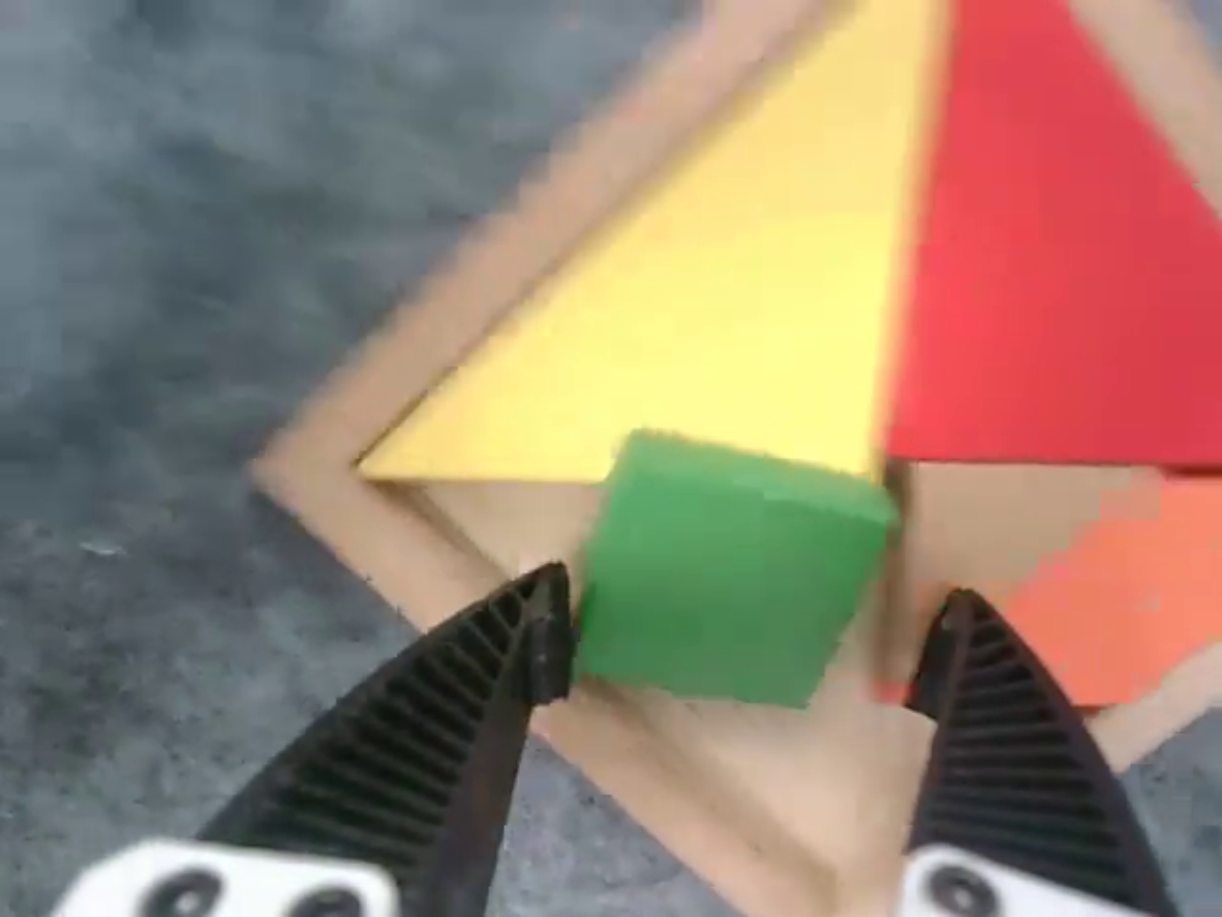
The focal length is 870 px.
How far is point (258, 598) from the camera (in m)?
0.131
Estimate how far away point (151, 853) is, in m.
0.073
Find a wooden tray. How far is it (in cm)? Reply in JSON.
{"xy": [442, 342], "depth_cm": 11.2}
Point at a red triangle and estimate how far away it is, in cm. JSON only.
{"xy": [1051, 268], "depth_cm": 11.1}
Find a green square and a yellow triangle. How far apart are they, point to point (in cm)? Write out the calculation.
Green square: pixel (726, 575), depth ≈ 11.5 cm
Yellow triangle: pixel (726, 308), depth ≈ 11.4 cm
Difference across the image ≈ 3.5 cm
Depth difference = 11.5 - 11.4 = 0.1 cm
Straight-line distance = √(difference across the image² + depth difference²) = √(3.5² + 0.1²) = 3.5 cm
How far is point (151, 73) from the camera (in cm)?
11.2
